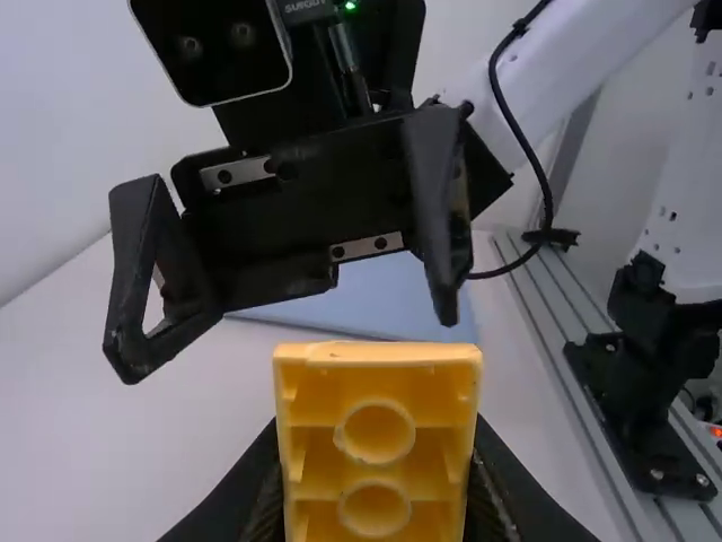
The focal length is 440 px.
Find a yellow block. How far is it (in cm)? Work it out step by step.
Position in the image: (377, 417)
Edges: (279, 442), (472, 442)
Size in pixels = 472 − 279 = 193 px
Physical size ≈ 3.2 cm
Distance from the camera = focal length × physical size / size in pixels = 440 × 3.2 / 193 = 7.3 cm
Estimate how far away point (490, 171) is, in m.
0.260
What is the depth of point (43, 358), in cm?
45.6
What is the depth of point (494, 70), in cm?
25.1
